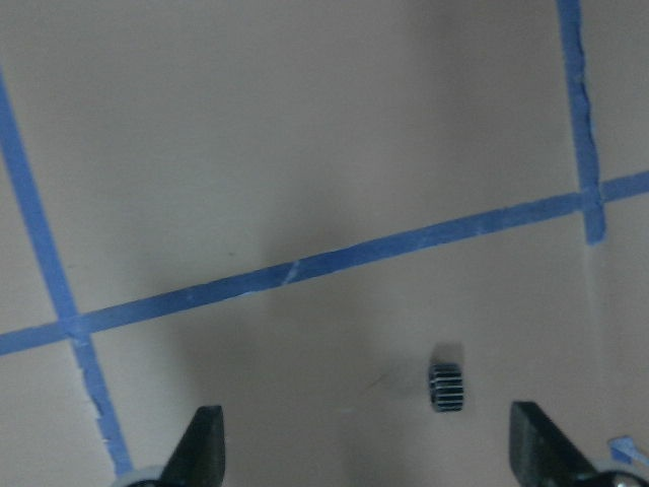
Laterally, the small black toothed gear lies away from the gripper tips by 4.3 cm to the right.
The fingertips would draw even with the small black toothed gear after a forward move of 6.1 cm.
